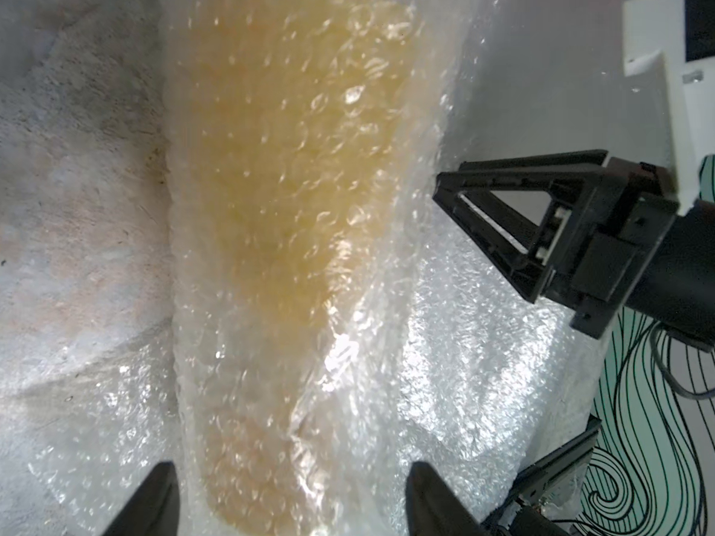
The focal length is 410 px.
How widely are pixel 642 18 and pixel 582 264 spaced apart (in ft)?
0.335

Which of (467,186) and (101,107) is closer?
(101,107)

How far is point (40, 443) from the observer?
0.144 metres

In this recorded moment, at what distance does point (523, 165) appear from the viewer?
23.5 centimetres

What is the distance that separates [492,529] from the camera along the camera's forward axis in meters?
0.483

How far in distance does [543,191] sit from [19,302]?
23.9 cm

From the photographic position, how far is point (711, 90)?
0.189m

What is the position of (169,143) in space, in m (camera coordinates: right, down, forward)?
(-0.074, -0.046, 0.147)

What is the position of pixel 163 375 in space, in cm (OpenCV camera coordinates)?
(-8.7, 4.5, 17.2)

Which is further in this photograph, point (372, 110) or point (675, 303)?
point (675, 303)

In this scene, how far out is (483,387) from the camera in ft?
1.295

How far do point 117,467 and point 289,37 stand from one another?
0.581 ft

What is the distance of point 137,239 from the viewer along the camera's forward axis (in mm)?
150

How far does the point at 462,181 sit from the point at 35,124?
21.1cm

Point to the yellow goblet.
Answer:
(282, 203)

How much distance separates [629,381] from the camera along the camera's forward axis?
0.719 meters

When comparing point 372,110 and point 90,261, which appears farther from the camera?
point 90,261

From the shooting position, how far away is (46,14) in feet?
0.368
